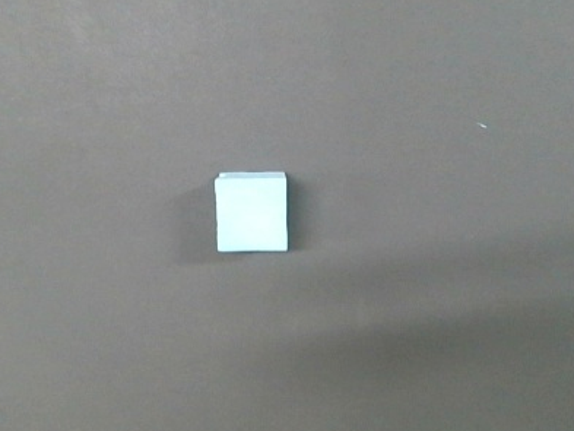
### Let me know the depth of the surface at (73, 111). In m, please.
Approximately 0.498 m

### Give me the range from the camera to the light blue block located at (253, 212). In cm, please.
Approximately 47.8 cm

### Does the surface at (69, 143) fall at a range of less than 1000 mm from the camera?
Yes

